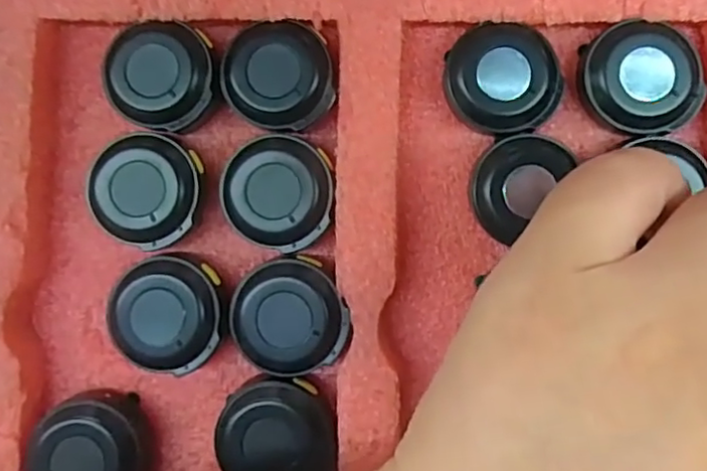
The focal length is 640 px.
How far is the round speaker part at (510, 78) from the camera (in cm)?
17.1
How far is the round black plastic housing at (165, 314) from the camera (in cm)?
16.9
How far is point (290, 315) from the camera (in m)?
0.16
